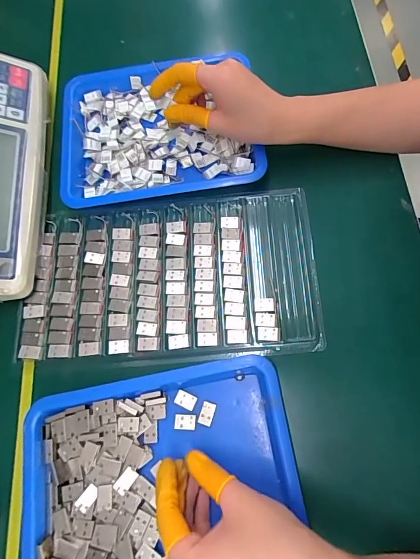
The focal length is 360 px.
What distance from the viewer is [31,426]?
0.337 meters

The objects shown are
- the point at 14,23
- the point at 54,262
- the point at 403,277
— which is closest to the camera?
the point at 403,277

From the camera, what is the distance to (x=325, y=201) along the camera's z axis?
1.214ft

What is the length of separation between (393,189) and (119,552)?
0.403 metres

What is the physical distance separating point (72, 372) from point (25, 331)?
61mm

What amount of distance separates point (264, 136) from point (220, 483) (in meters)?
0.293

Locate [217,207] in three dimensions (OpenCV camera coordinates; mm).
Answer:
(9, -78, 375)

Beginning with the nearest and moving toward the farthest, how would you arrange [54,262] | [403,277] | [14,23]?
[403,277] < [54,262] < [14,23]

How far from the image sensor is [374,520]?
1.006 feet

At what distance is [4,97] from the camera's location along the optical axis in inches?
15.60

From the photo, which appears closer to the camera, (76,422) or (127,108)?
(76,422)

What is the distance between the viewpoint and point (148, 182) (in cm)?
38.6

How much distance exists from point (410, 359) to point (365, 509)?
5.22 inches

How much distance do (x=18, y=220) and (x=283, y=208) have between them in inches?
10.38

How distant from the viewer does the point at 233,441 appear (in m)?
0.325

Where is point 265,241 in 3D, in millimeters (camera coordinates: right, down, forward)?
(57, -40, 359)

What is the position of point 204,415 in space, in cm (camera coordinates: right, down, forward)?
(-0.3, 11.6, 32.9)

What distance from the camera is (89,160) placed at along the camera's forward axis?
1.355ft

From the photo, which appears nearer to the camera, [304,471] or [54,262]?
[304,471]

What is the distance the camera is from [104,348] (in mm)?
358

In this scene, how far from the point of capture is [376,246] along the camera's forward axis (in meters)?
0.356

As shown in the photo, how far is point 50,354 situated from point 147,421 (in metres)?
0.113
